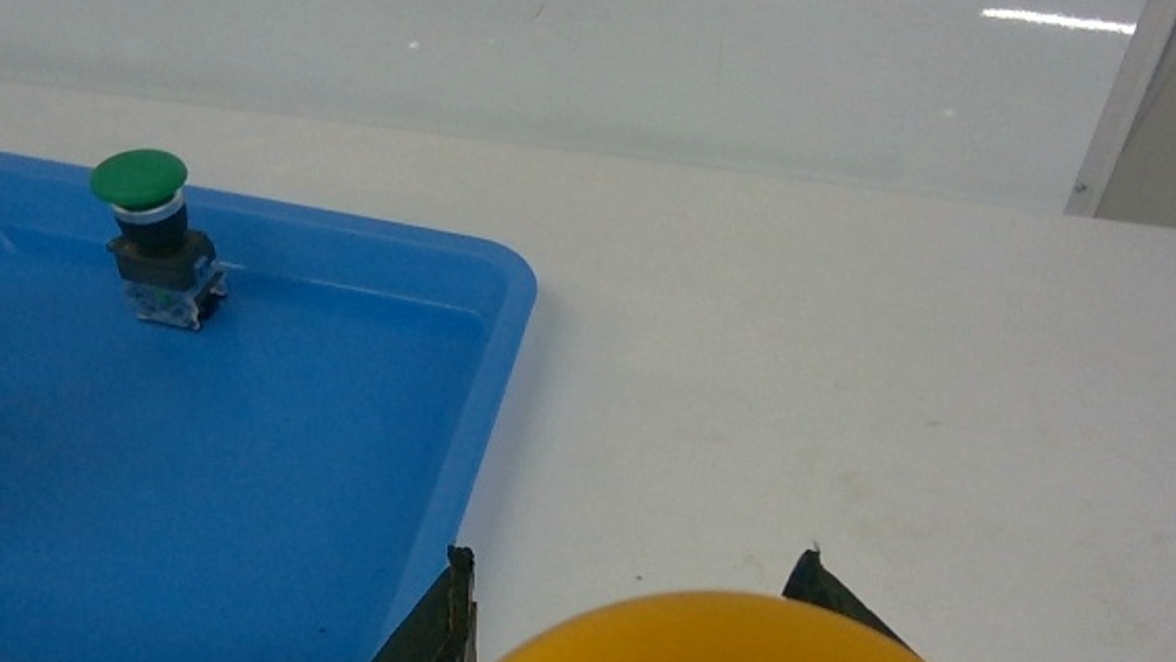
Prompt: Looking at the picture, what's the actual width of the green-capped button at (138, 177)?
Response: Probably around 3.8 cm.

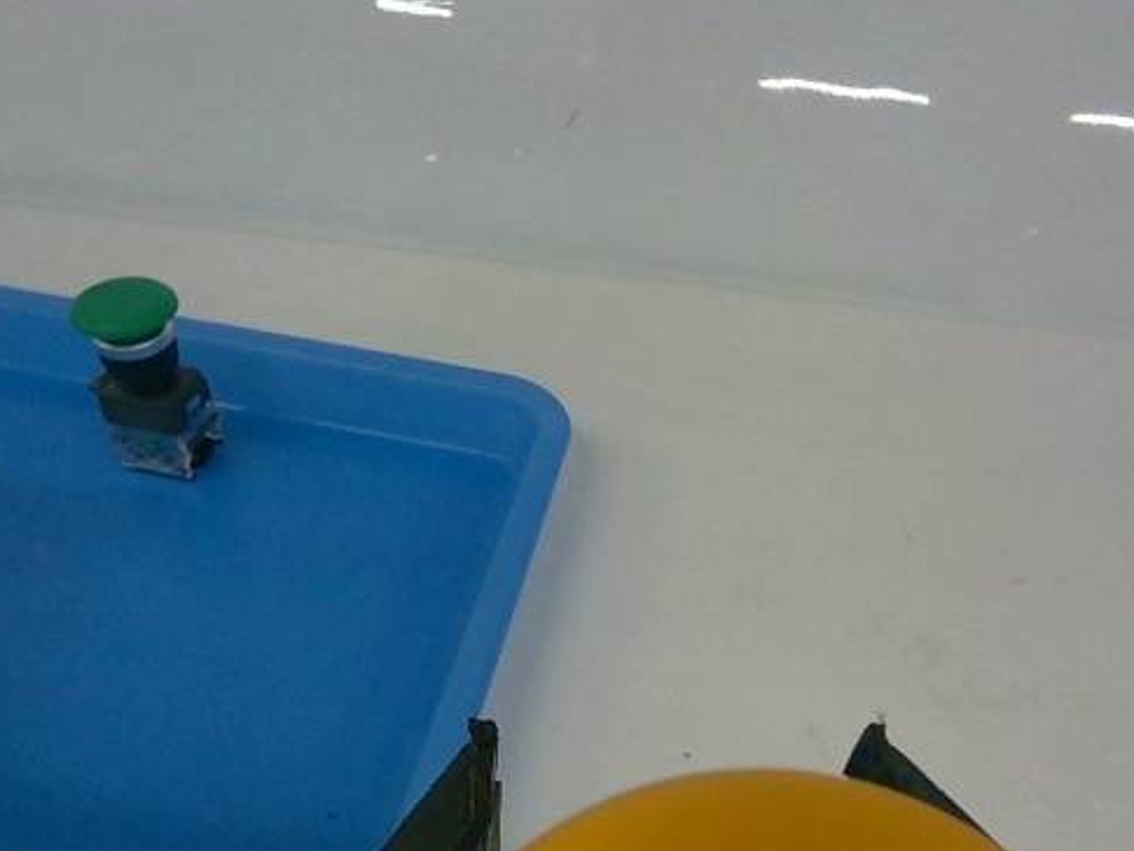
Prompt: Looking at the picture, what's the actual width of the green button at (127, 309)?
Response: Probably around 3.7 cm.

